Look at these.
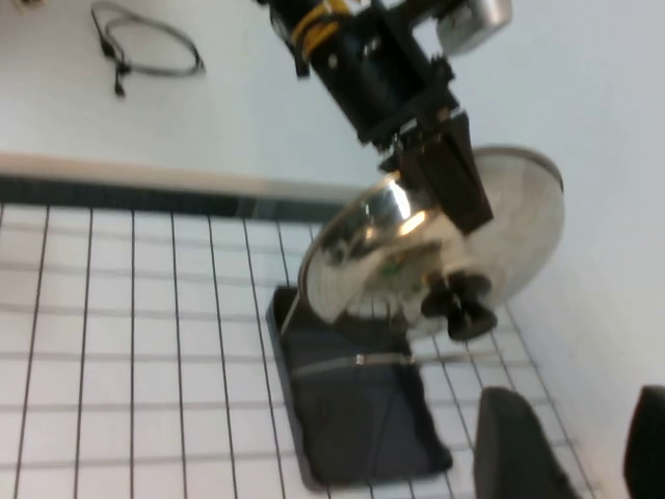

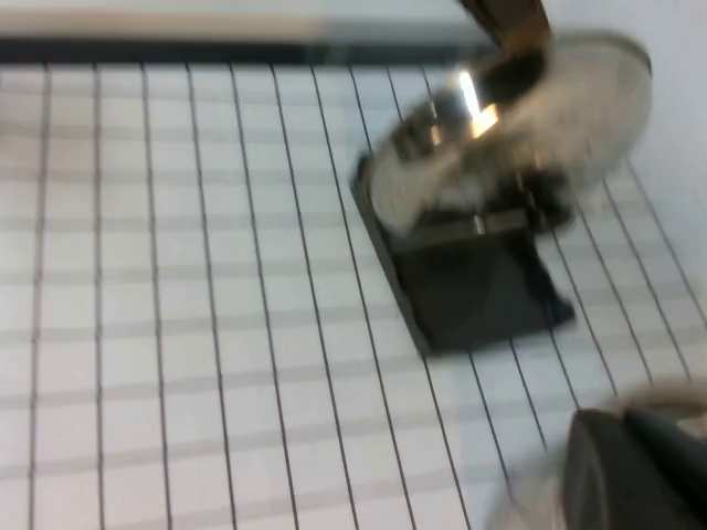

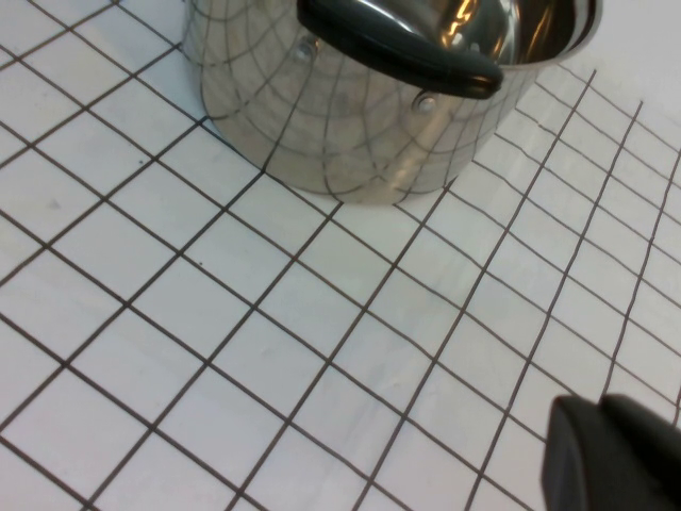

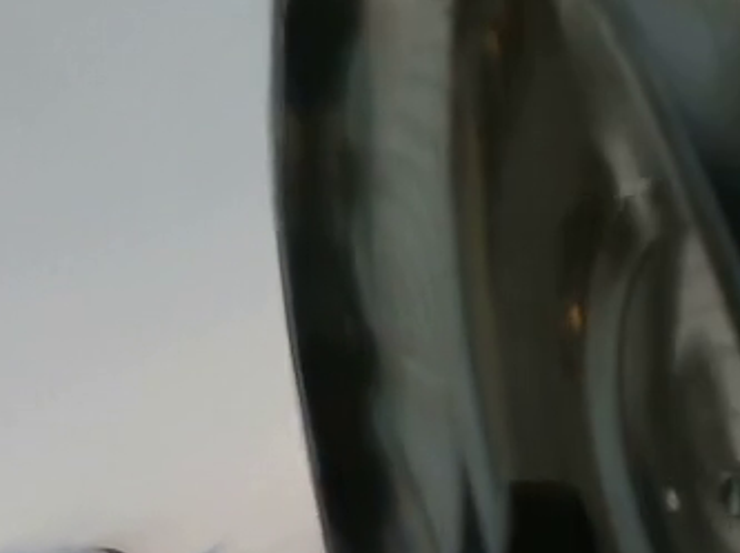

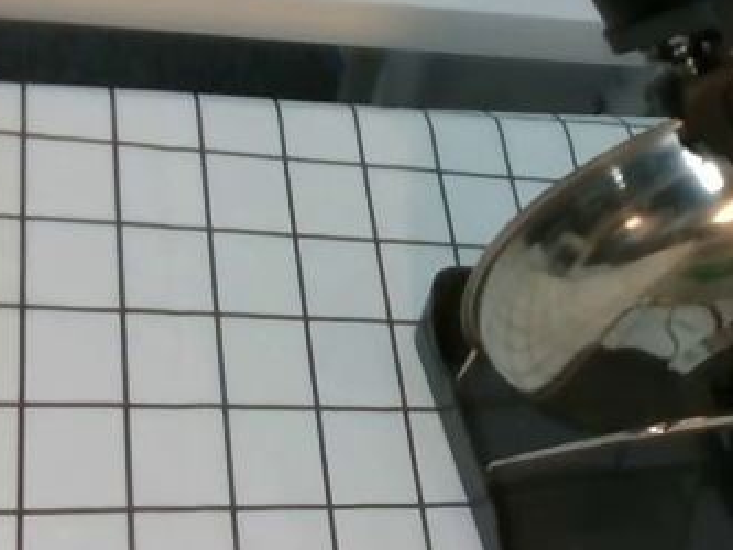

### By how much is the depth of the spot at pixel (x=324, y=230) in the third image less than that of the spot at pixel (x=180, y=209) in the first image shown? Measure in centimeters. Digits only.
34.2

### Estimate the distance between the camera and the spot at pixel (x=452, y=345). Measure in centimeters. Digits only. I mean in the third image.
36.7

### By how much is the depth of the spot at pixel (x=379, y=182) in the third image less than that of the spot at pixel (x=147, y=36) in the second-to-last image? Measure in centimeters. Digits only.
25.1

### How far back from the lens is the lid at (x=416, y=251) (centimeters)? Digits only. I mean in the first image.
41.0

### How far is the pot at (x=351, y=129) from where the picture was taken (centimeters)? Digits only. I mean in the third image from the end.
32.7

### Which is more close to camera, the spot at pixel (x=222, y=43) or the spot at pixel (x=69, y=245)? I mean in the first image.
spot at pixel (x=69, y=245)

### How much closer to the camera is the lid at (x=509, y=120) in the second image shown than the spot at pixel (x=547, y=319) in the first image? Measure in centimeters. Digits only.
31.8

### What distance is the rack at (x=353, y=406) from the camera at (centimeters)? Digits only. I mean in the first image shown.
62.5

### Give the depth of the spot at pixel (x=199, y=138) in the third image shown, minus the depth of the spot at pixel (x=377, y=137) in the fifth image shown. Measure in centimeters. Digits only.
-33.6

